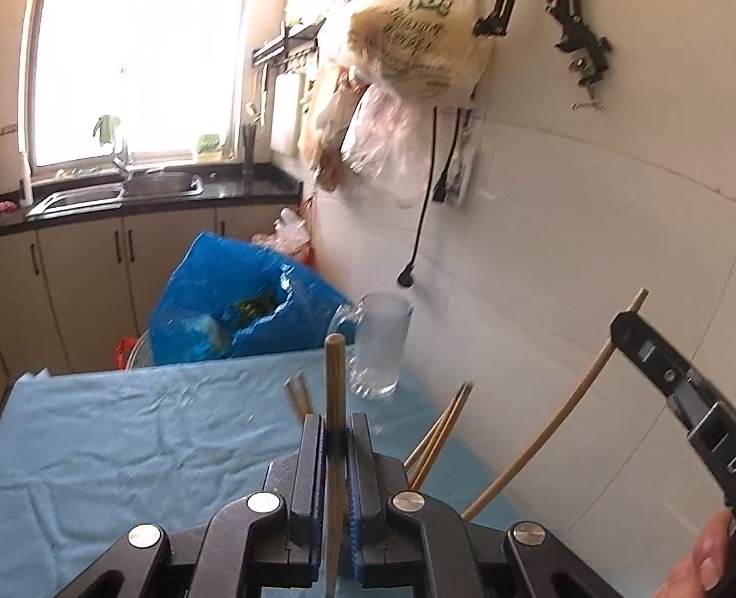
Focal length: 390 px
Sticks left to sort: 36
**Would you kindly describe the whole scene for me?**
This looks like a kitchen, with a bright window above a sink and pale cabinets on the left. In front is a table with a light blue covering, holding a clear mug and some thin sticks, with a large blue bag just behind it. Black gripper jaws hold an upright stick in the foreground, and more bags hang on the pale wall.

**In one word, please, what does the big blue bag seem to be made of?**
Plastic

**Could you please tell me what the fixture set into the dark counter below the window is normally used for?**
Washing dishes and food

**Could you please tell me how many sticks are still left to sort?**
36 sticks

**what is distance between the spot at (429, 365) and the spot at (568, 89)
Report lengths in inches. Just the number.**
23.5

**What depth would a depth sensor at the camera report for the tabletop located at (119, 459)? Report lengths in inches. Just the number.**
15.7

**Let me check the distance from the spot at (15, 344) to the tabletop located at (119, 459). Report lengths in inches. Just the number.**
55.9

